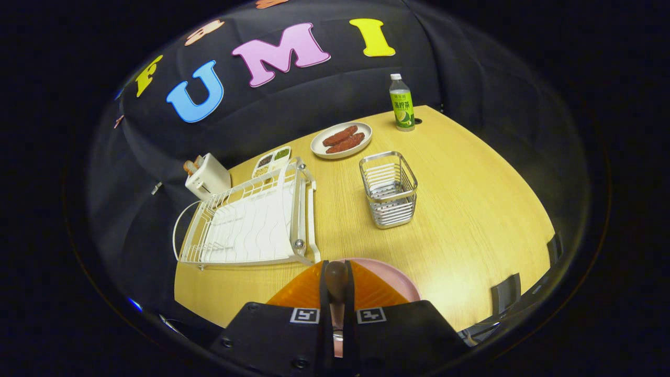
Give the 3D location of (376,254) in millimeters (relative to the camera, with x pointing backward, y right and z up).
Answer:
(-271, 63, -114)

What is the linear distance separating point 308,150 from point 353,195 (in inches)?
11.64

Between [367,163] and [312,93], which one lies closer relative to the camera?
[367,163]

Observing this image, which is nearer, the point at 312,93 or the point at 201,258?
the point at 201,258

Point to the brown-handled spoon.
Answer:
(336, 276)

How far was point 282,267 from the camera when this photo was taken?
29.6 cm

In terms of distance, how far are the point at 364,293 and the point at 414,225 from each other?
8.84 inches

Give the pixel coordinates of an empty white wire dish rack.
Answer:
(251, 220)

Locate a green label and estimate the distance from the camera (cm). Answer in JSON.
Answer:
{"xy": [401, 103], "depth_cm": 38.7}

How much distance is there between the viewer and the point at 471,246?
211 millimetres

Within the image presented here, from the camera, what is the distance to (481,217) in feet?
0.76

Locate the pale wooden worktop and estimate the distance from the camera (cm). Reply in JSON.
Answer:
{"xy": [471, 209], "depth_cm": 25.0}

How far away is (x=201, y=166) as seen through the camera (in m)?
0.45

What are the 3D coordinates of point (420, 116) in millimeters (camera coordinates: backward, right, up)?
(-501, 290, 322)

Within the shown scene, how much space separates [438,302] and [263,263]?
306mm

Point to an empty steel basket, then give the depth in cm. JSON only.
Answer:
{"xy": [389, 189], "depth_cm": 33.6}

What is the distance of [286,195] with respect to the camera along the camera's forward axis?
422mm

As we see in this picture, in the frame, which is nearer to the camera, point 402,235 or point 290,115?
point 402,235

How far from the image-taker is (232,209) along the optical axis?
0.47m

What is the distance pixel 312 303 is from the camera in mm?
79

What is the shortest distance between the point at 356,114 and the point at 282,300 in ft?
2.49

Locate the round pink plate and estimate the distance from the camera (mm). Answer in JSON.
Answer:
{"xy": [403, 280], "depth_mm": 209}

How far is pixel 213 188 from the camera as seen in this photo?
1.593 ft
